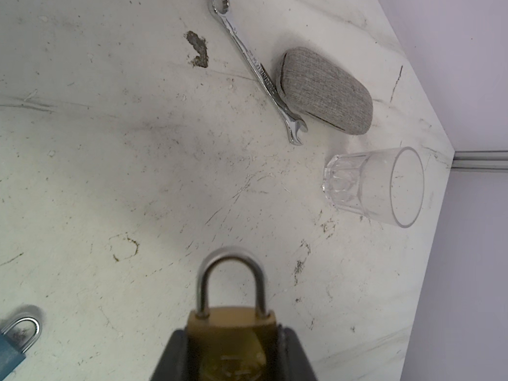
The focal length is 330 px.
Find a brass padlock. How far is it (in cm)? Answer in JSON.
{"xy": [231, 333], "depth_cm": 8.7}
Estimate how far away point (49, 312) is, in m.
0.225
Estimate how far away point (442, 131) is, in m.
0.655
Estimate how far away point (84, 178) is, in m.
0.237
